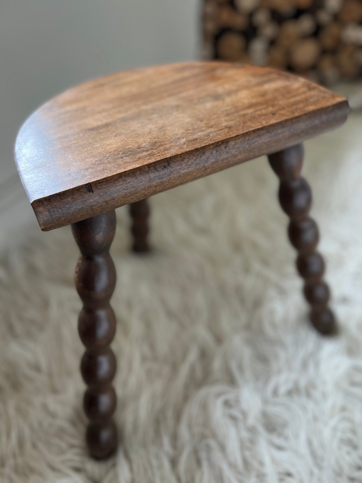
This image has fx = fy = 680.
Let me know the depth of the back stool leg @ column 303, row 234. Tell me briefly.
Approximately 72.8 cm.
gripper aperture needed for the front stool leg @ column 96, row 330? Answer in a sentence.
I'd put it at 3.3 cm.
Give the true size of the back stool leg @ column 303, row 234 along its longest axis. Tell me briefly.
Estimated 20.0 cm.
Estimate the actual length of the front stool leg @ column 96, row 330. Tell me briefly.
Approximately 22.5 cm.
